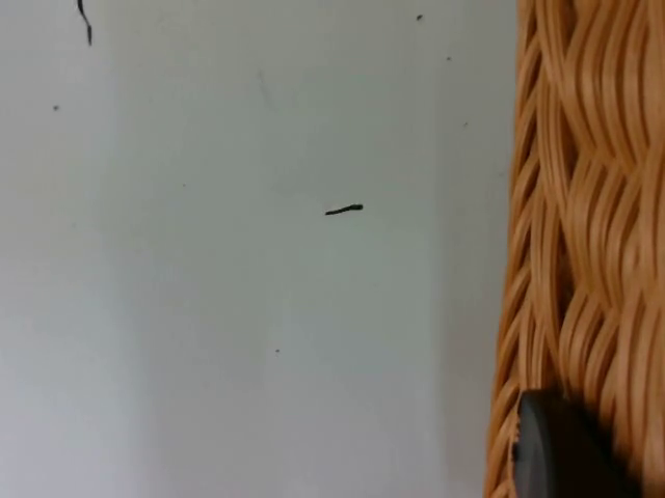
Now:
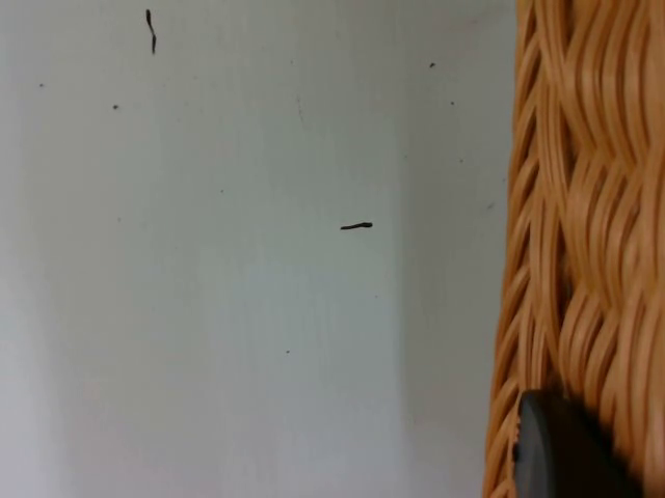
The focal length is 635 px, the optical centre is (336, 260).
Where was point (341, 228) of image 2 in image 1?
[326, 214]
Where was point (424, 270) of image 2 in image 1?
[427, 253]
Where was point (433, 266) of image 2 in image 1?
[438, 247]
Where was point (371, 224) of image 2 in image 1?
[362, 206]
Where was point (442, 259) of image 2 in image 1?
[447, 240]
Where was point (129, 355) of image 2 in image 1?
[105, 362]
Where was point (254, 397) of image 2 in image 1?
[245, 399]
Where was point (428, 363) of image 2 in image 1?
[443, 354]
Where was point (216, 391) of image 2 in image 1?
[203, 395]
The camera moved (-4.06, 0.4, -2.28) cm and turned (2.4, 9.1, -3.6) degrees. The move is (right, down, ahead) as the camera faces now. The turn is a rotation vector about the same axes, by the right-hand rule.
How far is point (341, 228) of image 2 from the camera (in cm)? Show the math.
Match in image 1: (326, 214)
Lens distortion: small
Corrected for the turn = (326, 214) rotated by (-2.4, -9.1, 3.6) degrees = (226, 236)
Parallax in x = 226 - 341 = -115 px
Pixels from centre = 226 - 336 = -110 px
Depth = (focal length × move right - pixels from centre × move ahead) / parallax = (635 × (-4.06) - (-110) × (-2.28)) / (-115) = (-2578.1 - 250.8) / (-115) = -2828.9 / (-115) = 24.6 cm
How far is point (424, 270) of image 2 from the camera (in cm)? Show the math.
Match in image 1: (427, 253)
Lens distortion: small
Corrected for the turn = (427, 253) rotated by (-2.4, -9.1, 3.6) degrees = (325, 282)
Parallax in x = 325 - 424 = -99 px
Pixels from centre = 325 - 336 = -11 px
Depth = (focal length × move right - pixels from centre × move ahead) / parallax = (635 × (-4.06) - (-11) × (-2.28)) / (-99) = (-2578.1 - 25.08) / (-99) = -2603.18 / (-99) = 26.3 cm
